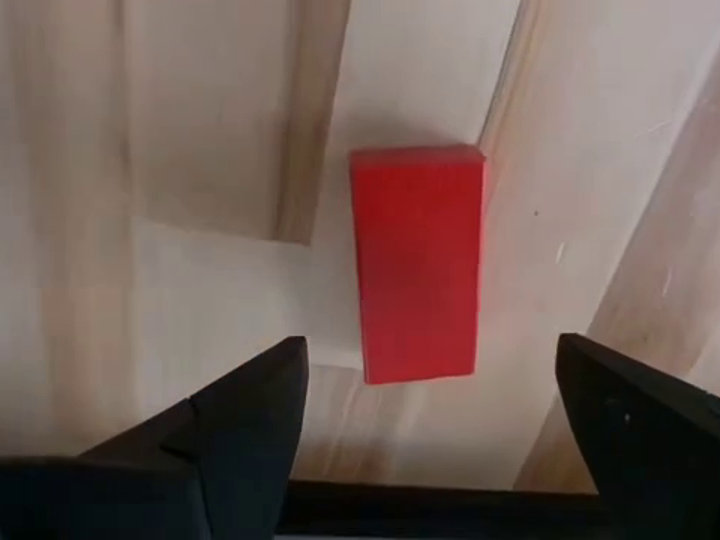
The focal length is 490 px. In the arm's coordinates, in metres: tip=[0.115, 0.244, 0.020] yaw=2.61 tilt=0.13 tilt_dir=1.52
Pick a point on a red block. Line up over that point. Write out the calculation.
Red block: pixel (419, 263)
Spot straight below the gripper: (430, 315)
Offset right in the image ≈ -0.004 m
Offset up in the image ≈ 0.014 m
Image right, in the arm's axes = (cos(yaw), sin(yaw)) = (cos(2.61), sin(2.61)) = (-0.862, 0.507)
Image up, in the arm's axes = (-sin(yaw), cos(yaw)) = (-0.507, -0.862)
Move = offset right · image right + offset up · image up = -0.004 · (-0.862, 0.507) + 0.014 · (-0.507, -0.862) = (-0.004, -0.014) m
Goal = tip + move = (0.115, 0.244) + (-0.004, -0.014) = (0.111, 0.230) m
Length of the move = √((-0.004)² + (-0.014)²) = 0.015 m
Already lined up (within 0.02 m)? 0.015 < 0.02, so yes
